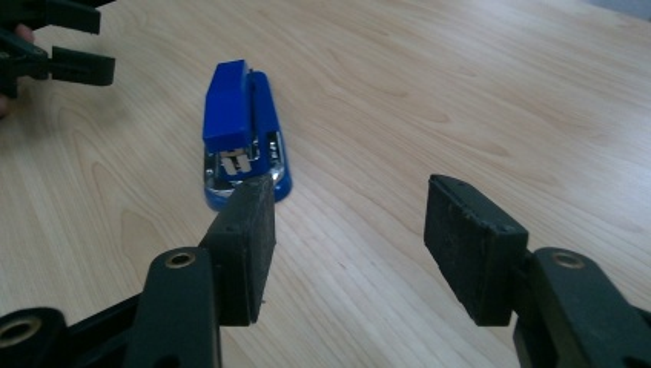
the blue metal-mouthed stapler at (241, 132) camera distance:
19.0 centimeters
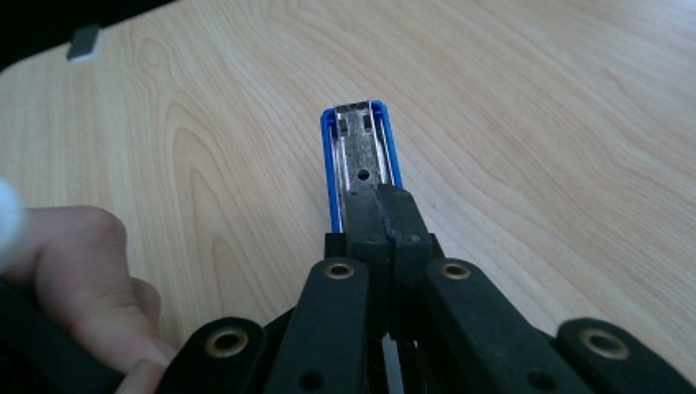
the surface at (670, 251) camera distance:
13.7 centimeters
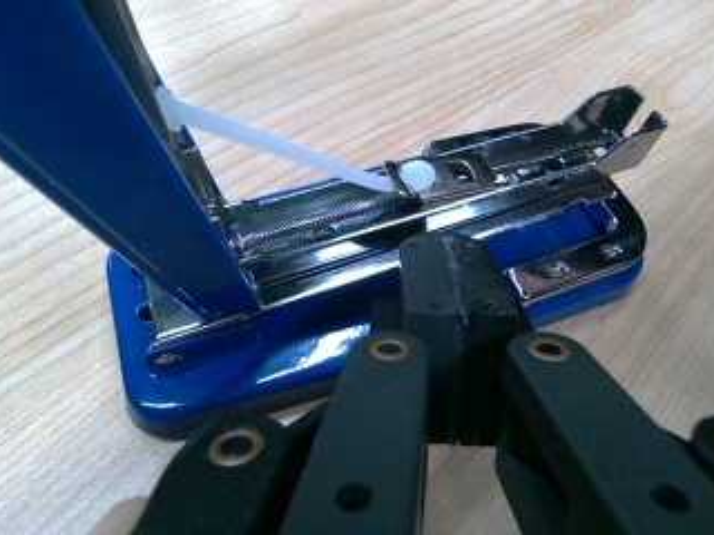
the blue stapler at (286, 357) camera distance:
10.3 centimeters
